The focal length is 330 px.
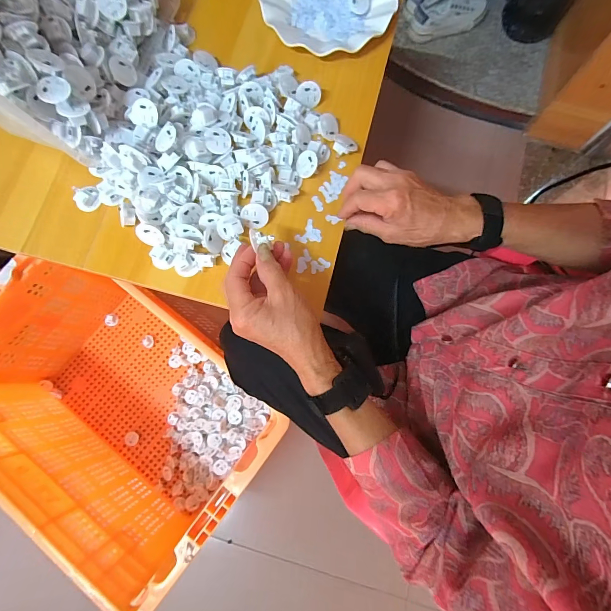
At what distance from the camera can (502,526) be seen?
210 millimetres

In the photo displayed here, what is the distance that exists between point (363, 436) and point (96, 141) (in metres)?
0.447

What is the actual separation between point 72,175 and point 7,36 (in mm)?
144

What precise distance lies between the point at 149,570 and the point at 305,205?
0.680 m

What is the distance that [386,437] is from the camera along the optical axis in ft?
1.015

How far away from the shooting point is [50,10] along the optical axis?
1.261 feet

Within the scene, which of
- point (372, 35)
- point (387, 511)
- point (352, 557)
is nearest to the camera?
point (387, 511)

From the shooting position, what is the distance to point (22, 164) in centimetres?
42.6

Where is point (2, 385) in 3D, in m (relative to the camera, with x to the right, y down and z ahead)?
(-0.681, 0.180, 0.749)

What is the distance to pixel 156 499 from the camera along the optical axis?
78.5cm

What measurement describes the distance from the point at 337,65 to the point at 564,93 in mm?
758

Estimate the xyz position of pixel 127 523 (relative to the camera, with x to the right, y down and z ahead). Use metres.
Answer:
(-0.353, 0.431, 0.658)

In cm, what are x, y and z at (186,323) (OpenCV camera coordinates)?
(-20.8, 3.1, 58.6)

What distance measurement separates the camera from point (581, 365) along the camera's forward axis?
241 mm

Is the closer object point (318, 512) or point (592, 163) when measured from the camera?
point (318, 512)

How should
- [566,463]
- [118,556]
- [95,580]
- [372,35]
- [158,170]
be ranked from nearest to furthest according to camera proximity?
[566,463] < [158,170] < [372,35] < [95,580] < [118,556]

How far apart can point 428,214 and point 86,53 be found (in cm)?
44.0

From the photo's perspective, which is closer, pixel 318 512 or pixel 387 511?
pixel 387 511

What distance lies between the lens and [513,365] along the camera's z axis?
0.962 feet

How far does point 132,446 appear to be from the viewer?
827 millimetres

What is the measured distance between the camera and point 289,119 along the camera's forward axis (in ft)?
1.372

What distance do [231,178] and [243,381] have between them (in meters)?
0.286
